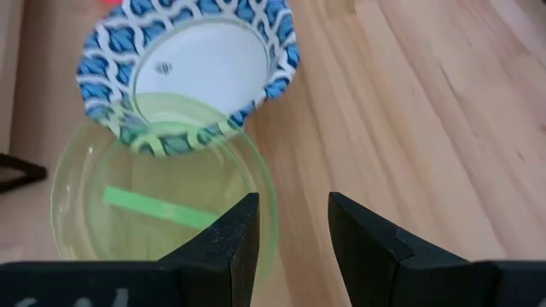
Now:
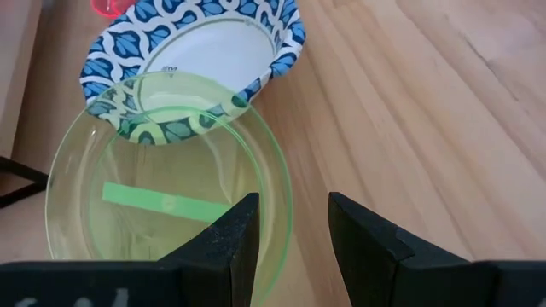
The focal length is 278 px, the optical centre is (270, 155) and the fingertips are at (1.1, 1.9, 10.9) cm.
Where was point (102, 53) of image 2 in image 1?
[98, 50]
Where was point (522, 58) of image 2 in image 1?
[485, 94]
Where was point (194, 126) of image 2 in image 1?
[192, 142]
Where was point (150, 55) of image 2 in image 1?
[145, 52]
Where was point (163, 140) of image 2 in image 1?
[162, 152]
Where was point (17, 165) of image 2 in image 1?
[15, 161]
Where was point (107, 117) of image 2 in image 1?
[108, 124]
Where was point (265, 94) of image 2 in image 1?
[259, 115]
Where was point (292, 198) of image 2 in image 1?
[276, 207]
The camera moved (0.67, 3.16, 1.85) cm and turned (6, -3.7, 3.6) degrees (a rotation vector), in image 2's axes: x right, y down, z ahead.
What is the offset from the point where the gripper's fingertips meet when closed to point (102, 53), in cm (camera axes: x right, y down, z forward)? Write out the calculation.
Same point in image 1: (98, 50)
Lens distortion: small
Corrected for the turn = (98, 50) rotated by (-6, 3.7, -3.6) degrees = (122, 95)
Parallax in y = 95 − 53 = 42 px
Pixels from centre = 95 − 155 = -60 px
Depth = (focal length × move down − pixels from centre × move ahead) ÷ parallax = (278 × 3.16 − (-60) × 1.85) ÷ 42 = (878.48 − (-111)) ÷ 42 = 989.48 ÷ 42 = 23.6 cm
Right of the camera ≈ -14.5 cm
Down from the camera ≈ -8.8 cm
From the fingertips = (right, down, depth) − fingertips = (-14.5, -8.8, 23.6) − (1.1, 1.9, 10.9) = (-15.6, -10.7, 12.7) cm
Between the fingers? no
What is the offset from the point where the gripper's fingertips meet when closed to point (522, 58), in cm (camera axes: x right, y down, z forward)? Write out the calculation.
Same point in image 1: (485, 94)
Lens distortion: small
Corrected for the turn = (485, 94) rotated by (-6, 3.7, -3.6) degrees = (507, 107)
Parallax in y = 107 − 58 = 49 px
Pixels from centre = 107 − 155 = -48 px
Depth = (focal length × move down − pixels from centre × move ahead) ÷ parallax = (278 × 3.16 − (-48) × 1.85) ÷ 49 = (878.48 − (-88.8)) ÷ 49 = 967.28 ÷ 49 = 19.7 cm
Right of the camera ≈ 18.1 cm
Down from the camera ≈ -7.0 cm
From the fingertips = (right, down, depth) − fingertips = (18.1, -7.0, 19.7) − (1.1, 1.9, 10.9) = (17.0, -8.9, 8.8) cm
Between the fingers? no
